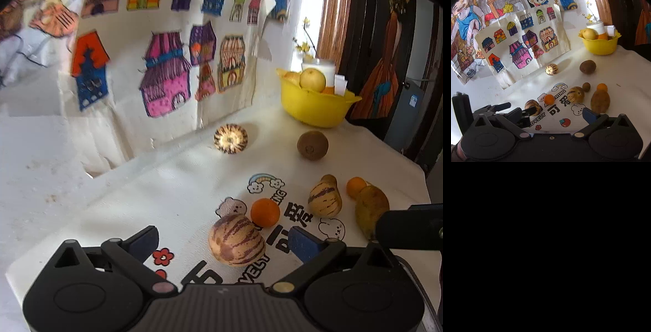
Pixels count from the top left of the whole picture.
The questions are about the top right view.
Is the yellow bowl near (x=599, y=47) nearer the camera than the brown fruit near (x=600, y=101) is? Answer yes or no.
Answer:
no
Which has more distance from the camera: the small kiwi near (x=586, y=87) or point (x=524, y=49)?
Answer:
point (x=524, y=49)
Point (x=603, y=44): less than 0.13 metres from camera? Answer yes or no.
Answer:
no
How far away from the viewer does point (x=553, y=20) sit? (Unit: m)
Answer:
0.334 metres
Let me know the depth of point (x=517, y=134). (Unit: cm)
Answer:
5.5 centimetres
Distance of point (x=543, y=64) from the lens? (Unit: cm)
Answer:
41.0 centimetres
